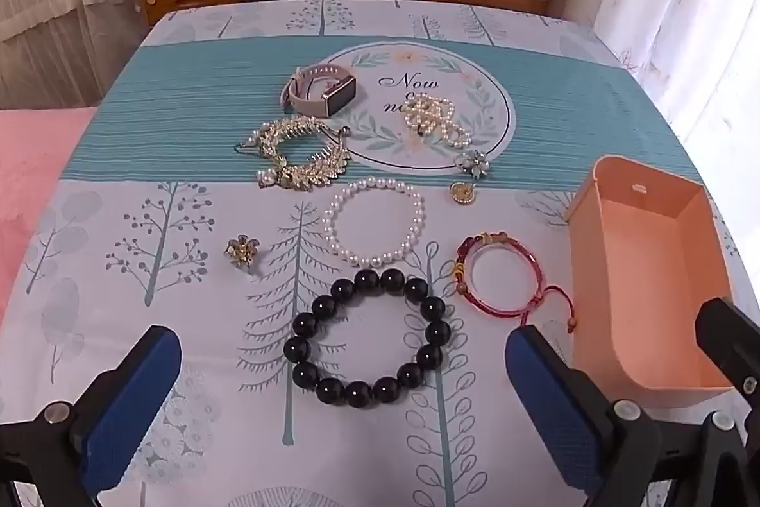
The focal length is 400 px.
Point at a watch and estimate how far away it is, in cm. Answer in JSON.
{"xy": [339, 94], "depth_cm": 33.6}
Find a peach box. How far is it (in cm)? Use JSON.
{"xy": [649, 261], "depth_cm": 24.5}
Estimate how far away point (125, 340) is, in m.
0.218
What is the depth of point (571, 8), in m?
0.744
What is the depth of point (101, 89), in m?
1.097
